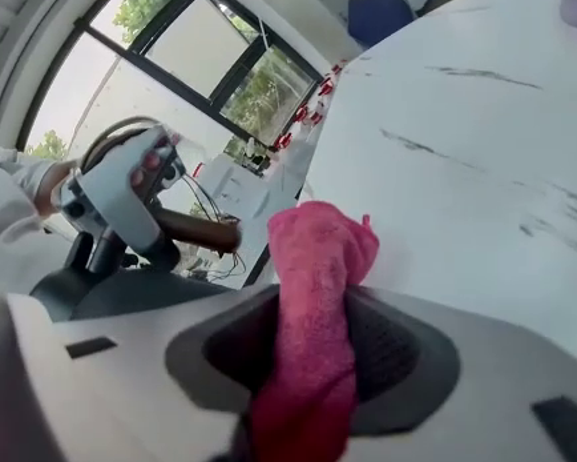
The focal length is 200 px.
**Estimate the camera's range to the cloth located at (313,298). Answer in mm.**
90 millimeters

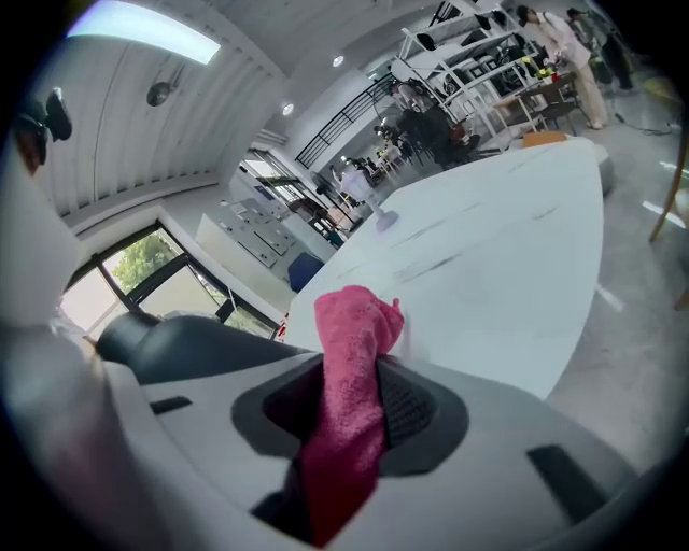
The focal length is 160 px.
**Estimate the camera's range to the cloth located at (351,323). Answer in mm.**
99 millimeters

